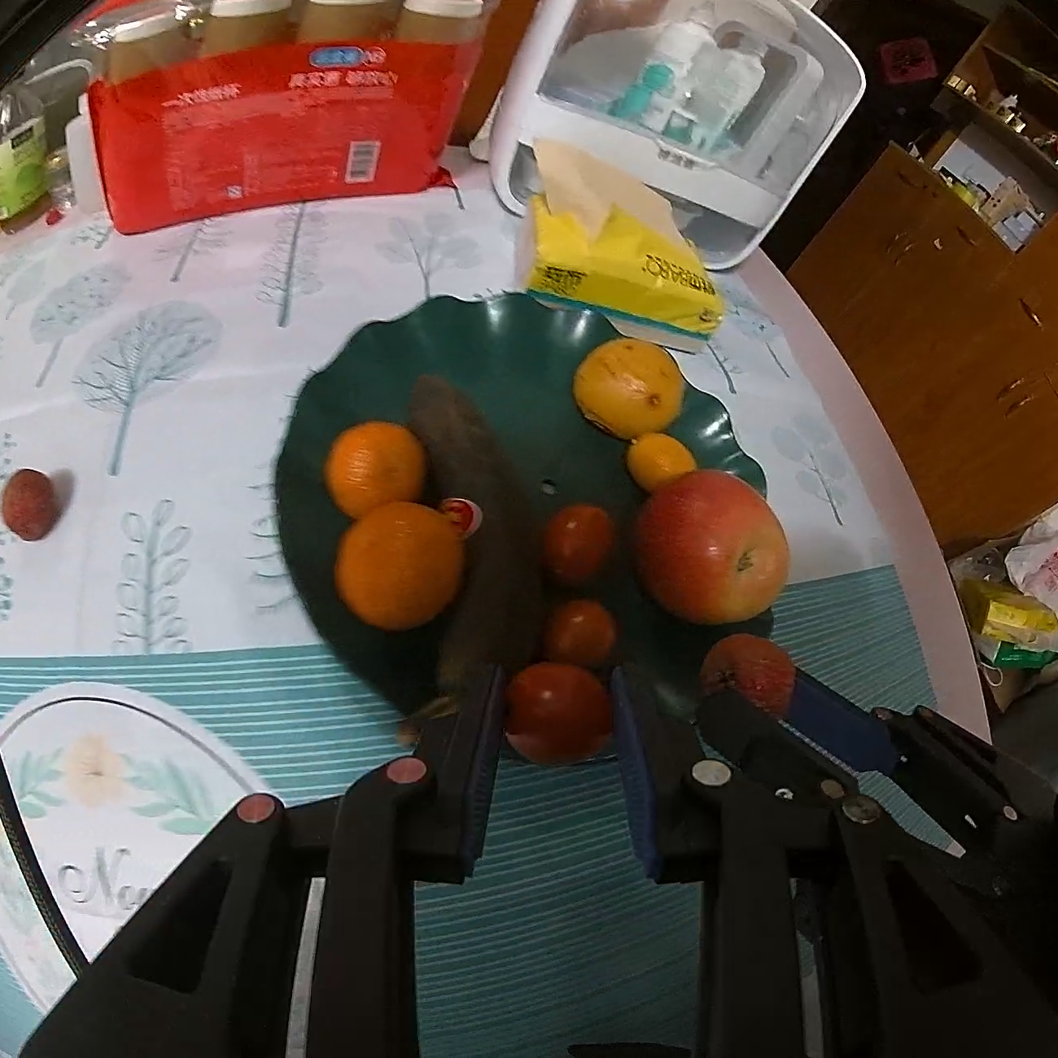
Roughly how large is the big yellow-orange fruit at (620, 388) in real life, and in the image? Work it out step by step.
Physical span ≈ 5.5 cm
Edges: (575, 400), (681, 374)
Span in the image = sqrt((681 - 575)^2 + (400 - 374)^2) = 109 px
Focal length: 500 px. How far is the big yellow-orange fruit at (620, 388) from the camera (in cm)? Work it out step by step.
Depth = focal length * physical span / span in the image = 500 * 5.5 / 109 = 25.2 cm
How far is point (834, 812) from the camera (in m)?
0.064
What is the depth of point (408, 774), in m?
0.076
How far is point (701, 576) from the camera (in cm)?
18.8
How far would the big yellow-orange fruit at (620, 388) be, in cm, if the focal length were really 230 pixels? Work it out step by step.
Depth = focal length * physical span / span in the image = 230 * 5.5 / 109 = 11.6 cm
